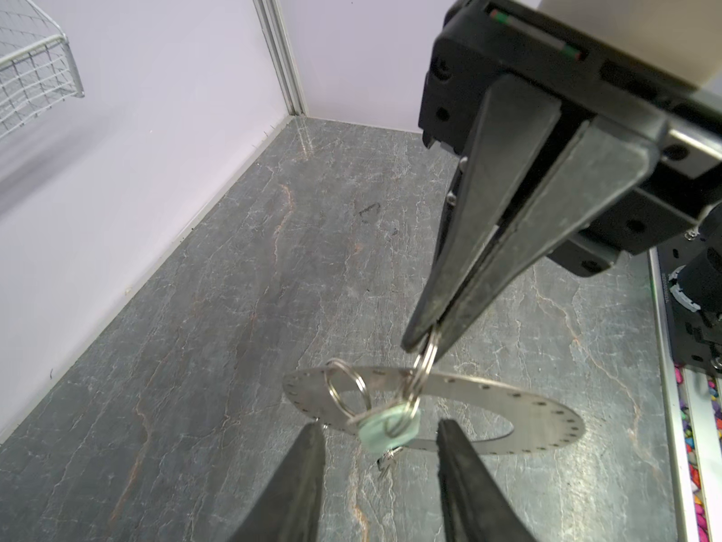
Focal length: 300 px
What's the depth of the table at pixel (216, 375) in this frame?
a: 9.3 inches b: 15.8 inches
b
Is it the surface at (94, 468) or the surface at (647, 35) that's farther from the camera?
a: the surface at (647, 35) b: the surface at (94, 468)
b
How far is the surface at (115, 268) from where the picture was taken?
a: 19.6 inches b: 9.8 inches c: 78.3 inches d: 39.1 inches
a
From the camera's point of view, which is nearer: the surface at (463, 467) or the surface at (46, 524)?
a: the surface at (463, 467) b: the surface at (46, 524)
a
